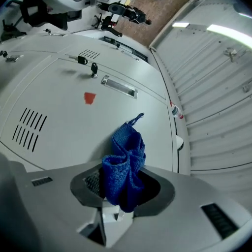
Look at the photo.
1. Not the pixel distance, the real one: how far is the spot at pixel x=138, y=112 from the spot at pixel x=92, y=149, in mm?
135 mm.
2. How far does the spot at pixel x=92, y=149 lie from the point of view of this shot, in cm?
11.3 cm.
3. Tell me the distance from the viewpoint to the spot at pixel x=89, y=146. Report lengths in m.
0.113 m.
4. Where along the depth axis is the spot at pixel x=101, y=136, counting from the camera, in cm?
12.7 cm.
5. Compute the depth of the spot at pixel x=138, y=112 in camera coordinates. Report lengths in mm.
185 mm.
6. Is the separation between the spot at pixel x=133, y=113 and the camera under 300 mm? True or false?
True.
